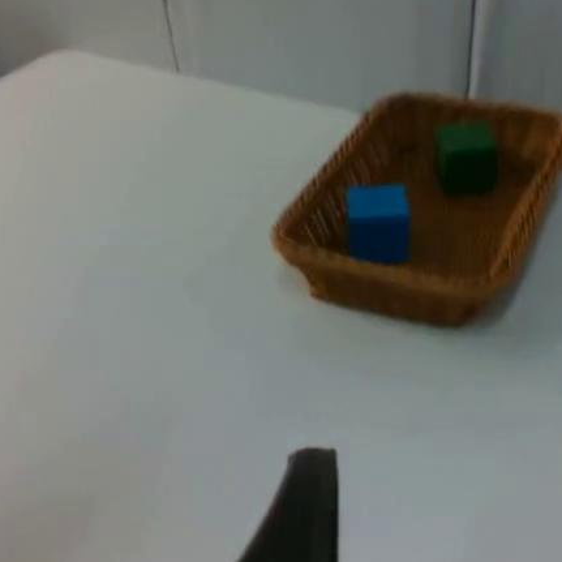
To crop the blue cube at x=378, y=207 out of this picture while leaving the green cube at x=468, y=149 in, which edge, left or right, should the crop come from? Left
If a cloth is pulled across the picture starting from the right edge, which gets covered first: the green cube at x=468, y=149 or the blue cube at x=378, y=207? The green cube
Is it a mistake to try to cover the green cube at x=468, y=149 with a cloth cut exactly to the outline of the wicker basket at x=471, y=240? No
